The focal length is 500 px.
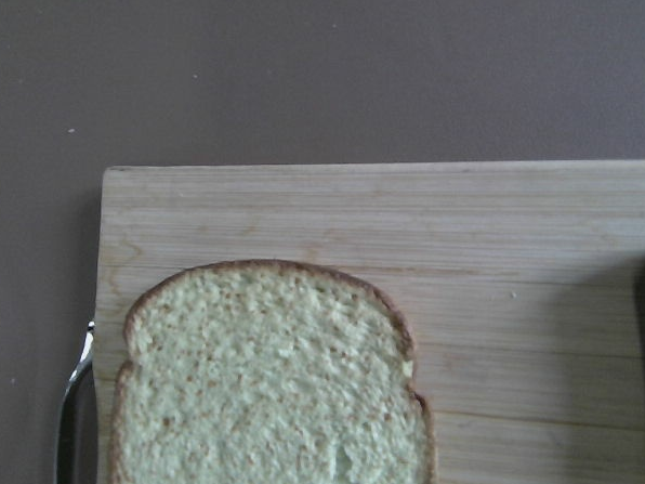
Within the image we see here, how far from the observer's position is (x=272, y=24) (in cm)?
21.7

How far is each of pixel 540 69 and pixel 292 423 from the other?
0.160 m

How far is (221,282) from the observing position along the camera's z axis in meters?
0.176

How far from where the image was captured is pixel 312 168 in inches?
7.60

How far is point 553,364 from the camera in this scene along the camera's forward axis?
0.560 ft

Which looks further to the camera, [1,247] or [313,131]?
[1,247]

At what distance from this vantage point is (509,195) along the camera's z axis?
17.8cm

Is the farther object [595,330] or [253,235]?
[253,235]

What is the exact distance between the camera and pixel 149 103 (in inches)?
8.87

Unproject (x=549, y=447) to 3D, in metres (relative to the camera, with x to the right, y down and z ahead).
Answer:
(0.076, 0.069, 0.169)

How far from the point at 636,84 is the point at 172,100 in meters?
0.186

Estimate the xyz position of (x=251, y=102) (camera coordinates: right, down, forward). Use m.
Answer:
(-0.031, -0.060, 0.215)

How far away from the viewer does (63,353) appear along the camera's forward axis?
0.733 ft

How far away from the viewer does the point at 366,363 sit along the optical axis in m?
0.164

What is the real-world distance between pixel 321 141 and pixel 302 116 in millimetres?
14

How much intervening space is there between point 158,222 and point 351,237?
0.259 ft

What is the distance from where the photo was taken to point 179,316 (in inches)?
6.98

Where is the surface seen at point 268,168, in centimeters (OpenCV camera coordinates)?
(-2.1, -2.9, 19.6)

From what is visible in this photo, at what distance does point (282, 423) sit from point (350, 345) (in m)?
0.035

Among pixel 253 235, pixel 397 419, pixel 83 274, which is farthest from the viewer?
pixel 83 274

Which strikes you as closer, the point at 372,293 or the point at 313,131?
the point at 372,293

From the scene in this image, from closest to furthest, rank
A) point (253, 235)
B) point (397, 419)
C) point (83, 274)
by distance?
point (397, 419) → point (253, 235) → point (83, 274)

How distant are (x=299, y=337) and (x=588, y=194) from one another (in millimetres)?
110
